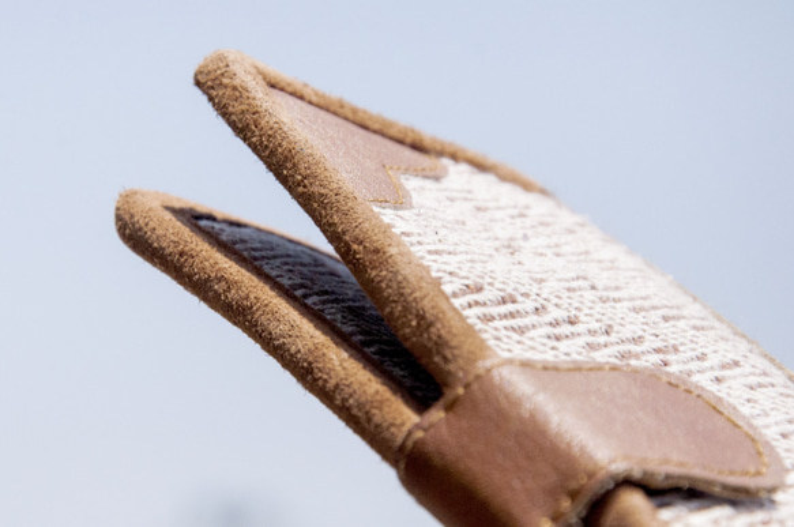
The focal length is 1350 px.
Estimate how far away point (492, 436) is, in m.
0.138
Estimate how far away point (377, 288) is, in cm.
14.8
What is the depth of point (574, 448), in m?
0.135
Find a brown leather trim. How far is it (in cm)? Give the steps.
Pixel: (345, 210)
Opposite edges: (222, 52), (467, 371)
Apparent span = √((467 − 222)² + (371 − 52)²) = 402 px
Physical span ≈ 4.6 cm
Depth = focal length × physical span / apparent span = 1350 × 4.6 / 402 = 15.4 cm
